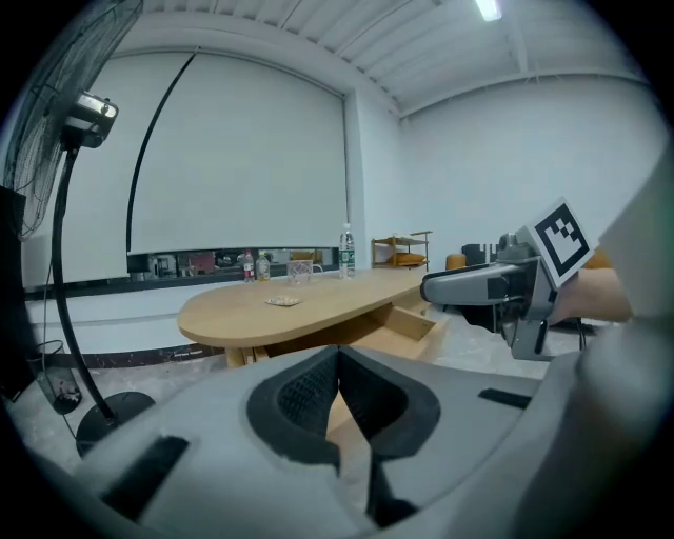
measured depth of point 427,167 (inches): 71.8
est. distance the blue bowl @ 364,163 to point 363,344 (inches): blue bowl not visible
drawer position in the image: 413,321
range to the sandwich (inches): no sandwich in view
